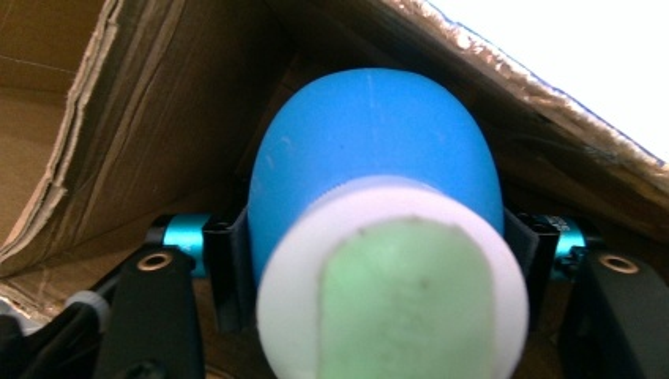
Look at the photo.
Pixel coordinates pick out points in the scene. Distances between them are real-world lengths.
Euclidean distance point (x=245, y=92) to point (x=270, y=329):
13.9 centimetres.
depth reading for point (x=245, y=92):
17.3 centimetres.
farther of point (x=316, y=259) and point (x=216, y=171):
Point (x=216, y=171).
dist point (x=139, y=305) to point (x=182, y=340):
1.3 centimetres.
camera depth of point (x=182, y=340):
5.6 centimetres.
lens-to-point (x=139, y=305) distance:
6.2 centimetres.
